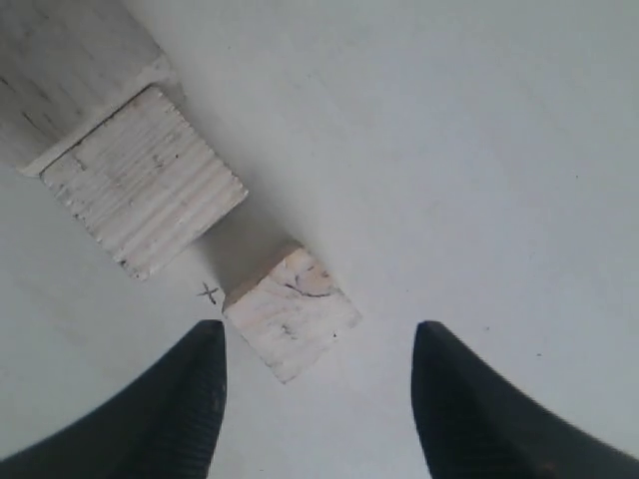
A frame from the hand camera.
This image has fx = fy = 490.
Based on this photo, what's the distance between the small pen cross seen at (208,291) and the spot at (496,141)? In cm, please.
15.1
Can you estimate how far the spot at (195,418) is from the spot at (174,400)? In cm, please.
1.4
From the camera's viewpoint, is the spot at (496,141) closer in than the spot at (195,418)?
No.
How far away from the viewer does the small pen cross seen at (208,291) sit? In cm, please.
21.8
The spot at (174,400) and the spot at (117,273): which of them is farther from the lens?
spot at (117,273)
How far apart, point to point, are the spot at (257,462) and the spot at (31,181)? In cm, please.
15.6
How far is the spot at (31,181) from where the picture was taken? In cm, please.
20.6
